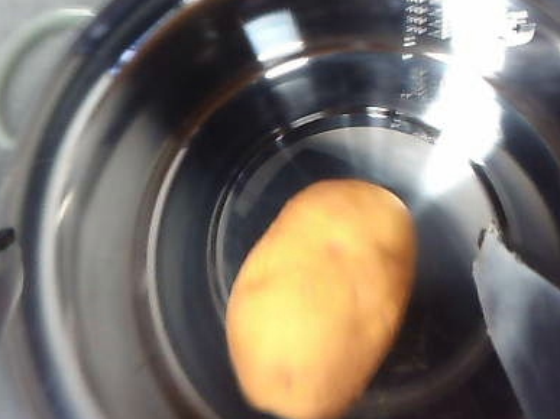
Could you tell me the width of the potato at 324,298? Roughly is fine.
6 cm or so.
